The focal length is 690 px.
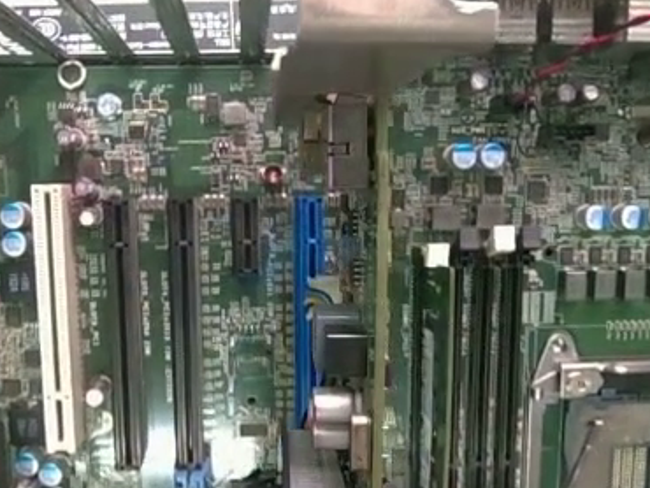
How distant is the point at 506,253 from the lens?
0.227 metres

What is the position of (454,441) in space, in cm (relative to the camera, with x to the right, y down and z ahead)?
(4.5, 6.9, 23.9)

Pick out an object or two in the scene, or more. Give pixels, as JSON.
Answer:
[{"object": "gpu", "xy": [357, 193]}]

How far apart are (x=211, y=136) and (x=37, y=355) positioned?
0.093 meters

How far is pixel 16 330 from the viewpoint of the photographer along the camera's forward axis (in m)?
0.221

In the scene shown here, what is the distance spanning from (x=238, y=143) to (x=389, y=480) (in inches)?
4.98

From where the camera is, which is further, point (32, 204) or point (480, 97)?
point (480, 97)

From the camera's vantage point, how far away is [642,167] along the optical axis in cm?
24.3

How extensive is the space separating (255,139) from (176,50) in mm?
37

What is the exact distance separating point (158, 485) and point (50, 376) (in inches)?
2.13

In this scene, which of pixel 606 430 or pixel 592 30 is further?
pixel 606 430

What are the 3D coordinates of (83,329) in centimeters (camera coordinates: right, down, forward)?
(-8.0, 2.8, 22.4)

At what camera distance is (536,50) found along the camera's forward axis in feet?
0.766

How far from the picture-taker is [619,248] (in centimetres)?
24.4

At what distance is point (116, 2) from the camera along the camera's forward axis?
0.522ft

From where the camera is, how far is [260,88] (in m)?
0.226

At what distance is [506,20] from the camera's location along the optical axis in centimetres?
21.8
